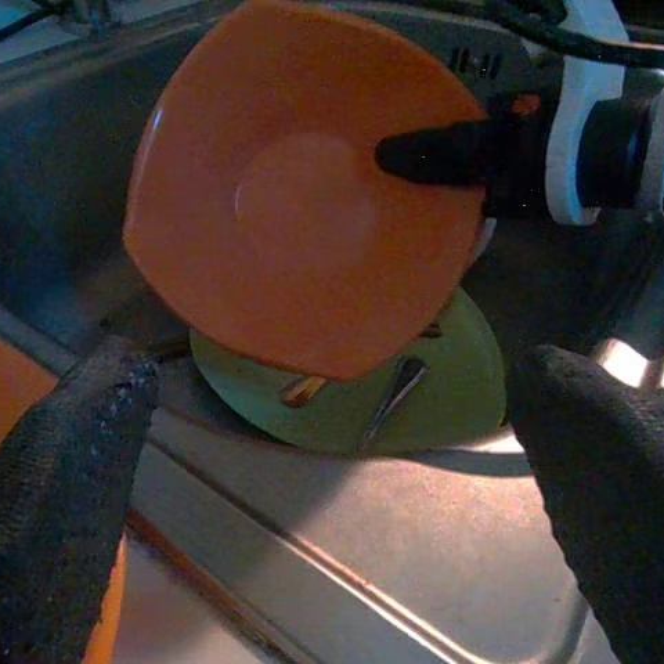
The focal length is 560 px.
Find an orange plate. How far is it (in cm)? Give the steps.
Position in the image: (307, 259)
Endpoints: (147, 129), (470, 249)
Size in pixels = √((470 - 147)² + (249 - 129)²) = 345 px
Physical size ≈ 17.2 cm
Distance from the camera = focal length × physical size / size in pixels = 560 × 17.2 / 345 = 27.9 cm
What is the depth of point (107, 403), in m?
0.08
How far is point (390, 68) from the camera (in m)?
0.27
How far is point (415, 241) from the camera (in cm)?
28.7
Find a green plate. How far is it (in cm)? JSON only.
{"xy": [458, 404], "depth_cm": 37.7}
